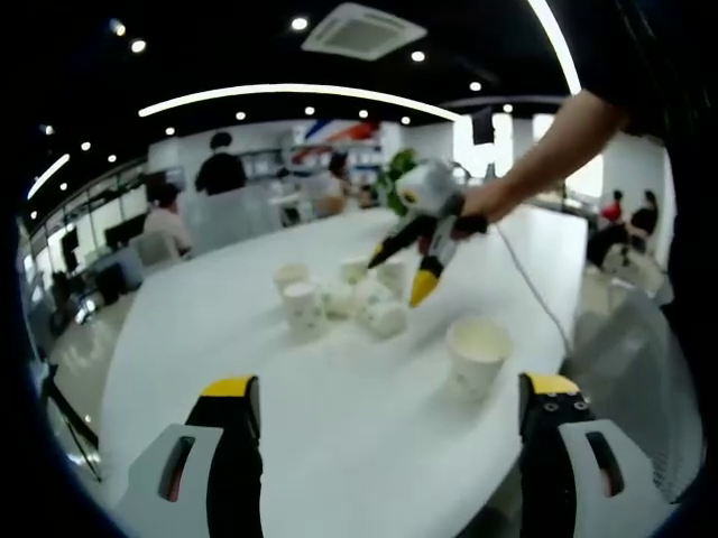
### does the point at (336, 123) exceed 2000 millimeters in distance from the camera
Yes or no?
Yes.

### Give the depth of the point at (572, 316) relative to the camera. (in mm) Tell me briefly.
The depth of the point at (572, 316) is 359 millimeters.

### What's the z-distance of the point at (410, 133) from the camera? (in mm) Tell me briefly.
The range from the camera to the point at (410, 133) is 5520 millimeters.

